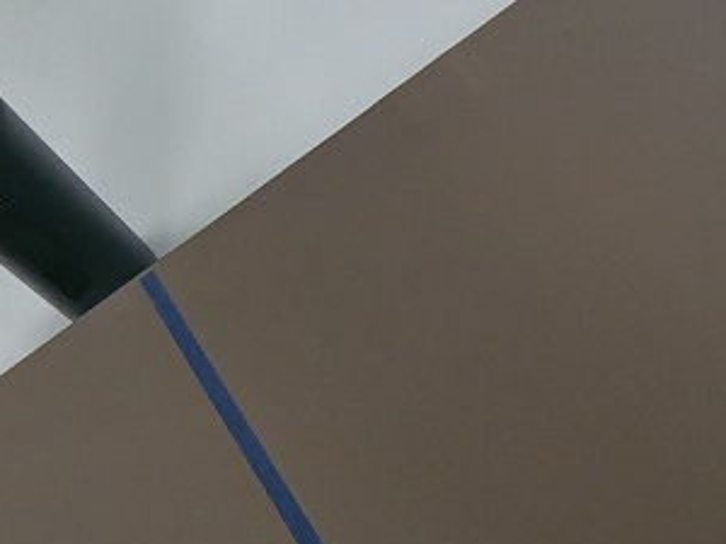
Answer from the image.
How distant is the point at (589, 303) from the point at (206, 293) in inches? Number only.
8.3
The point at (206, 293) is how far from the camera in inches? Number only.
24.5
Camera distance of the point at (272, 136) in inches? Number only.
32.1
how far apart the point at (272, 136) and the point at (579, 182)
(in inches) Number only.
11.8
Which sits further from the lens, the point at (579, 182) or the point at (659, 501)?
point at (579, 182)
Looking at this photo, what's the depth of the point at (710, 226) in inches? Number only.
21.2
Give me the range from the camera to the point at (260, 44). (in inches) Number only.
34.0
